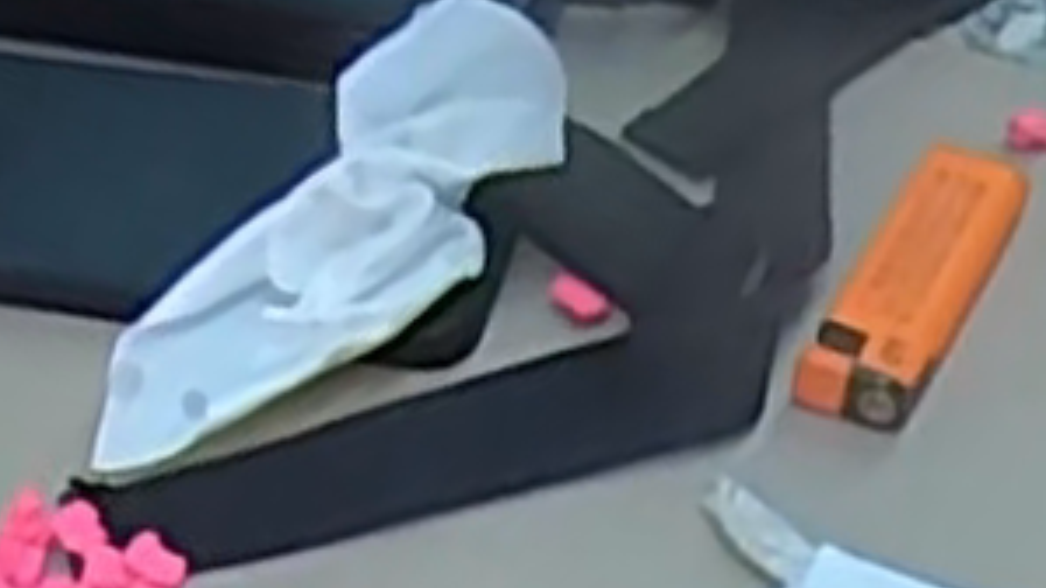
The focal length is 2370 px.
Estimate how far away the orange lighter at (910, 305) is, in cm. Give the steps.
Edges: (988, 151), (834, 417)
Real size ≈ 6.3 cm
Apparent size = √((988 − 834)² + (417 − 151)²) = 307 px
Distance = focal length × real size / apparent size = 2370 × 6.3 / 307 = 48.6 cm
